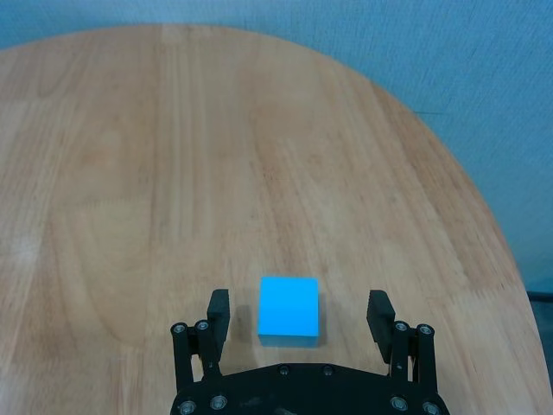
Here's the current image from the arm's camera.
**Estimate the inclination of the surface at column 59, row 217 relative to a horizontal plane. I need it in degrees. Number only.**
0

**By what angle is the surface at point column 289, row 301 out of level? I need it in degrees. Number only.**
1

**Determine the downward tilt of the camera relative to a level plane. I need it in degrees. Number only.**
57

